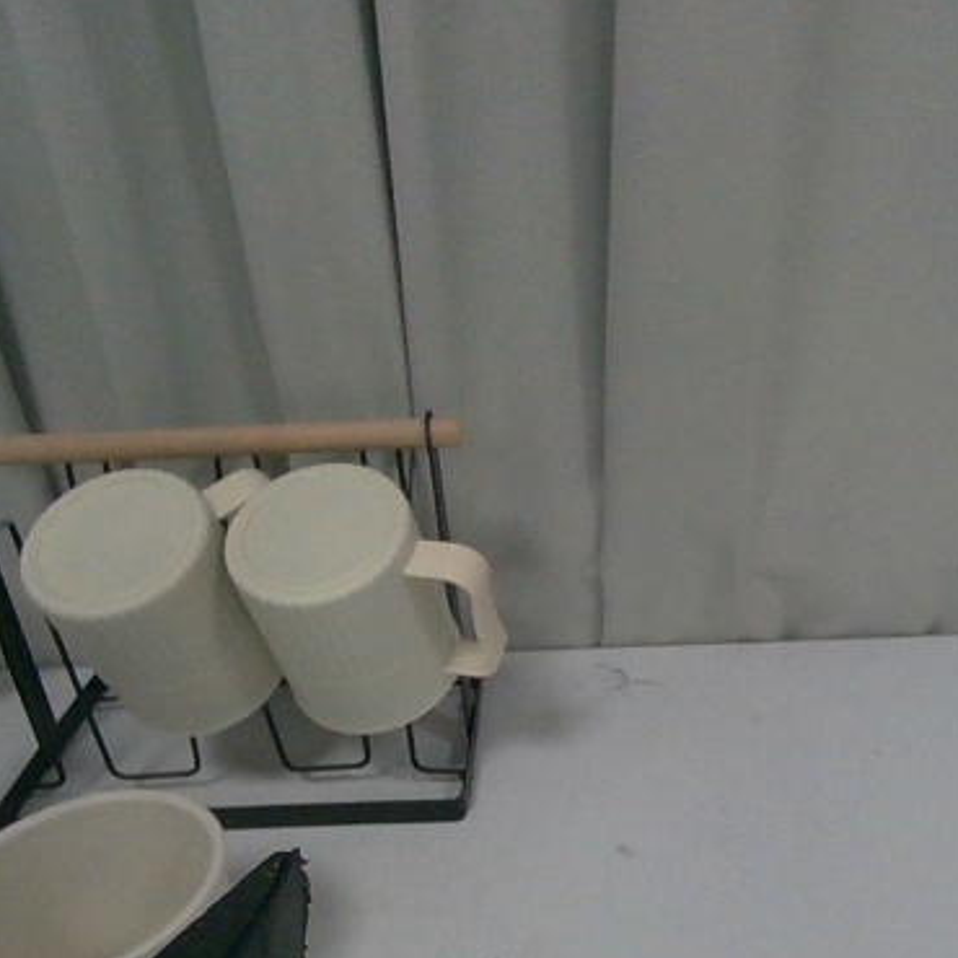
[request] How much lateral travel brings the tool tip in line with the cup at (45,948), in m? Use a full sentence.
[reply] The side offset from the fingertips to the cup at (45,948) works out to 0.213 m to the left.
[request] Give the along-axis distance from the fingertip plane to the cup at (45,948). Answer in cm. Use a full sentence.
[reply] The forward offset of the cup at (45,948) from the gripper's fingertips along the tool axis is 18.9 cm.
